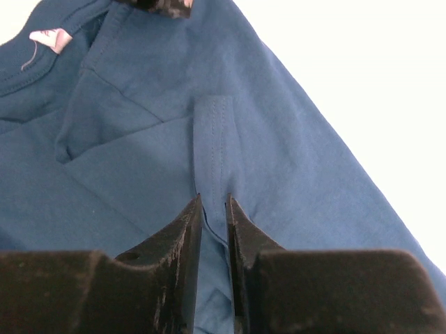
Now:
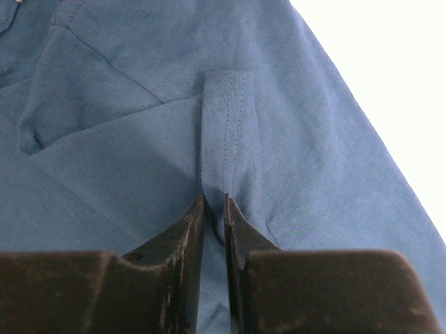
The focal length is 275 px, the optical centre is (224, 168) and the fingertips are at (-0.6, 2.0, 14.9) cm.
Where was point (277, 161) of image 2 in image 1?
[258, 165]
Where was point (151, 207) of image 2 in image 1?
[156, 205]
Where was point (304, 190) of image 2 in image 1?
[282, 189]
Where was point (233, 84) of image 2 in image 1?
[216, 105]
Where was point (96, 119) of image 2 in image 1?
[112, 135]
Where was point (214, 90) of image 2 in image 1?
[202, 110]
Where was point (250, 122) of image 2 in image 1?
[231, 134]
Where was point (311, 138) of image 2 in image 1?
[285, 146]
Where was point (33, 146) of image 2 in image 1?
[65, 158]
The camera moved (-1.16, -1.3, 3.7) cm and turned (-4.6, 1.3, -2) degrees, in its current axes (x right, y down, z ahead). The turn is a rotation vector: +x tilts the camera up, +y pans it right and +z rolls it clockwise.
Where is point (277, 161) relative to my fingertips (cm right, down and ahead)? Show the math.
Match in image 1: (258, 165)
Lens distortion: small
With the camera's turn undone = (258, 165) rotated by (4.6, -1.3, 2) degrees = (252, 144)
Disparity in x = 252 − 277 = -25 px
Pixels from centre = 252 − 224 = 28 px
Depth = (focal length × move right − pixels from centre × move ahead) ÷ disparity = (275 × (-1.16) − 28 × 3.7) ÷ (-25) = (-319 − 103.6) ÷ (-25) = -422.6 ÷ (-25) = 16.9 cm
Right of the camera = (x − centre x) × depth ÷ focal length = (277 − 224) × 16.9 ÷ 275 = 3.3 cm
Down from the camera = (y − centre y) × depth ÷ focal length = (161 − 168) × 16.9 ÷ 275 = -0.4 cm
Offset = (right, down, depth) − fingertips = (3.3, -0.4, 16.9) − (-0.6, 2.0, 14.9) = (3.9, -2.4, 2.0) cm
Would closing now pinch that exact spot? no
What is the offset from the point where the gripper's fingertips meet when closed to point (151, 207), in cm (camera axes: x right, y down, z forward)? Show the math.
Match in image 1: (156, 205)
Lens distortion: small
With the camera's turn undone = (156, 205) rotated by (4.6, -1.3, 2) degrees = (149, 180)
Disparity in y = 180 − 207 = -27 px
Pixels from centre = 180 − 168 = 12 px
Depth = (focal length × move down − pixels from centre × move ahead) ÷ disparity = (275 × (-1.3) − 12 × 3.7) ÷ (-27) = (-357.5 − 44.4) ÷ (-27) = -401.9 ÷ (-27) = 14.9 cm
Right of the camera = (x − centre x) × depth ÷ focal length = (151 − 224) × 14.9 ÷ 275 = -4.0 cm
Down from the camera = (y − centre y) × depth ÷ focal length = (207 − 168) × 14.9 ÷ 275 = 2.1 cm
Offset = (right, down, depth) − fingertips = (-4.0, 2.1, 14.9) − (-0.6, 2.0, 14.9) = (-3.4, 0.1, 0.0) cm
Would closing now pinch that exact spot? maybe
